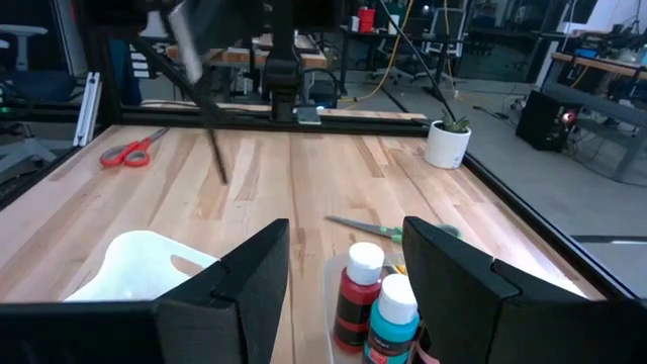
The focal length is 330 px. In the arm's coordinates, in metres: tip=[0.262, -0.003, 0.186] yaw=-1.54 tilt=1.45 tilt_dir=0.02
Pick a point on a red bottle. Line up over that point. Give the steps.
Red bottle: at (360, 283)
Where the gripper would land: below the image
Offset right in the image ≈ 0.022 m
Offset up in the image ≈ 0.094 m
Image right, in the arm's axes = (cos(yaw), sin(yaw)) = (cos(-1.54), sin(-1.54)) = (0.031, -1.000)
Image up, in the arm's axes = (-sin(yaw), cos(yaw)) = (1.000, 0.031)
Move = offset right × image right + offset up × image up = 0.022 × (0.031, -1.000) + 0.094 × (1.000, 0.031) = (0.095, -0.019) m
New position = tip + move = (0.262, -0.003) + (0.095, -0.019) = (0.357, -0.022) m
Distance to move = √(0.095² + (-0.019)²) = 0.097 m
Lined up to begin with (within 0.02 m)? 0.097 ≥ 0.02, so no
